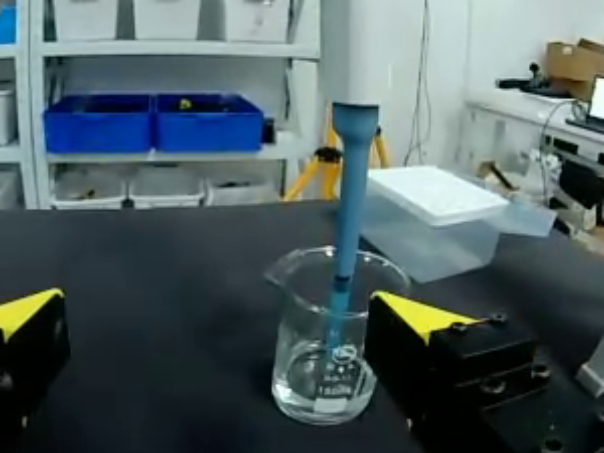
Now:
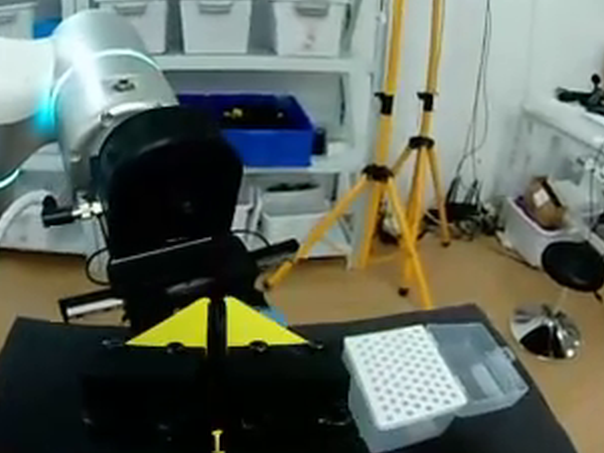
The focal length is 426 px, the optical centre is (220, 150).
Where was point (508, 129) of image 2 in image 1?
[451, 128]
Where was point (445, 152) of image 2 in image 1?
[393, 141]
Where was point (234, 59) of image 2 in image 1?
[184, 44]
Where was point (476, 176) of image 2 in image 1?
hidden
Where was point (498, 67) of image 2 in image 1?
[437, 64]
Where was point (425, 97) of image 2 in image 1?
hidden
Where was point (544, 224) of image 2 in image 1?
hidden
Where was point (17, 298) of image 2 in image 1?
out of view
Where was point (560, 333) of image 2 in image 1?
hidden
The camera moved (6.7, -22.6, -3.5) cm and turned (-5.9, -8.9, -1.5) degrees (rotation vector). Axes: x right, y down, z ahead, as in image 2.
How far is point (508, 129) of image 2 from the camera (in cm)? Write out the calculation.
Same point in image 1: (451, 128)
Lens distortion: too large to triangulate
Estimated depth ≈ 220.1 cm
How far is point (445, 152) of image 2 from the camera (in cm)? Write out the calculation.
Same point in image 1: (393, 141)
Lens distortion: too large to triangulate
Estimated depth ≈ 223.6 cm
